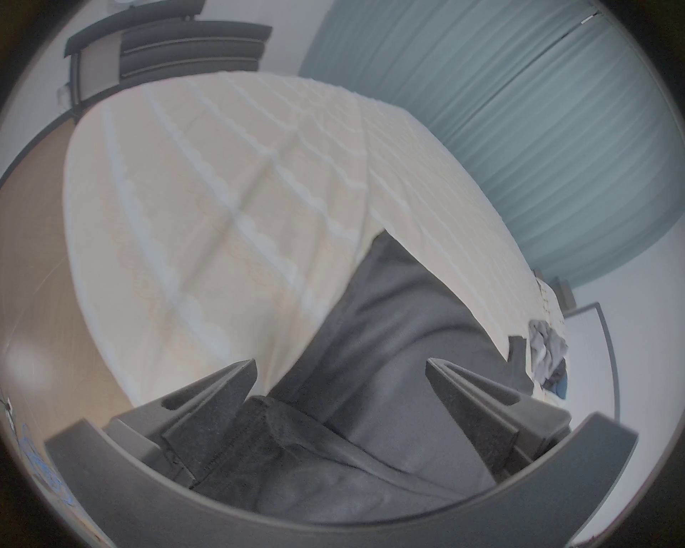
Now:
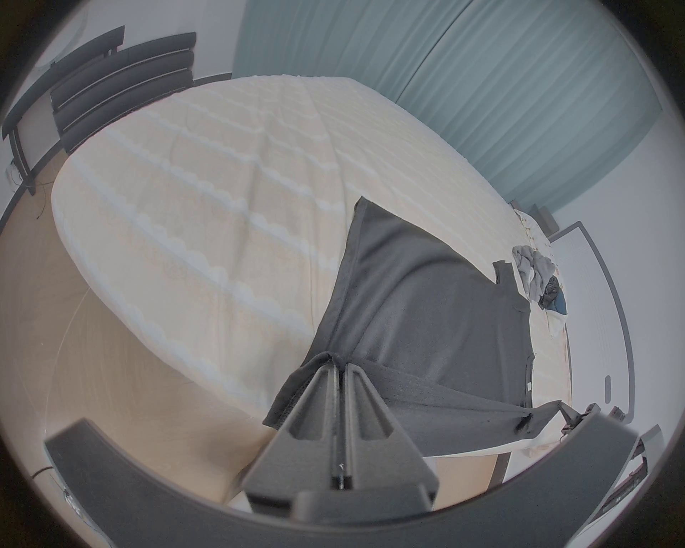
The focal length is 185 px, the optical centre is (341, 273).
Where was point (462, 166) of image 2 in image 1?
[496, 222]
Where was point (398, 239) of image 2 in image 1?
[414, 292]
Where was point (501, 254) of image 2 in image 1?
[518, 327]
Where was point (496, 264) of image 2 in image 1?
[511, 339]
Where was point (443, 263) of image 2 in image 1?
[459, 331]
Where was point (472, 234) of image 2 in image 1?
[495, 301]
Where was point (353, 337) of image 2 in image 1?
[315, 413]
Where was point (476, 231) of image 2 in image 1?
[500, 297]
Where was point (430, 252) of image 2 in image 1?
[448, 316]
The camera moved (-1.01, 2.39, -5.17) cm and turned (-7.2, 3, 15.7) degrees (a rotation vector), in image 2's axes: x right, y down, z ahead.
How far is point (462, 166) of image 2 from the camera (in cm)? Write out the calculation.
In image 1: (496, 222)
Lens distortion: too large to triangulate
Estimated depth: about 75.9 cm
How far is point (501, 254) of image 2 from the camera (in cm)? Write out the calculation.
In image 1: (518, 327)
Lens distortion: too large to triangulate
Estimated depth: about 47.3 cm
